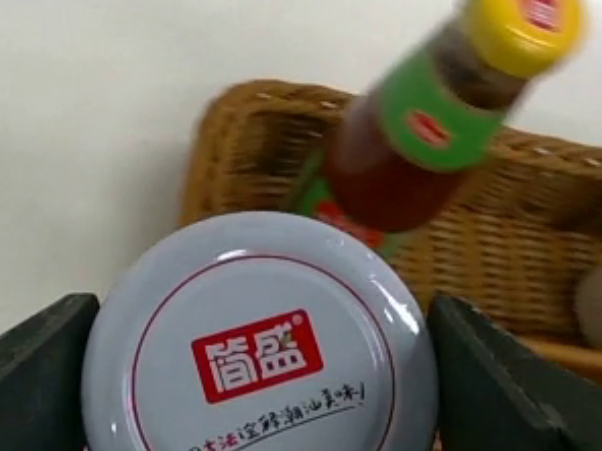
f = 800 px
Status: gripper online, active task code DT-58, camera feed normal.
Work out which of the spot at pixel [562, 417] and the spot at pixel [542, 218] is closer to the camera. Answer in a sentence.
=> Checking the spot at pixel [562, 417] against the spot at pixel [542, 218], the one with less depth is the spot at pixel [562, 417].
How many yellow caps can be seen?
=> There is one yellow cap.
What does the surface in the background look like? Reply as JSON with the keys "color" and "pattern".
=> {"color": "white", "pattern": "plain"}
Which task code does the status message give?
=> Task code DT-58.
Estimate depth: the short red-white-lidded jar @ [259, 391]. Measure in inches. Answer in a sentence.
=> In camera coordinates, the short red-white-lidded jar @ [259, 391] has a depth of 5.2 inches.
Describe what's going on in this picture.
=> A round container with a pale silvery lid, marked with a red label and Chinese writing, is between the dark fingers of a gripper. Behind it, a bottle with a yellow cap and a green band is in a brown woven basket on a white surface.
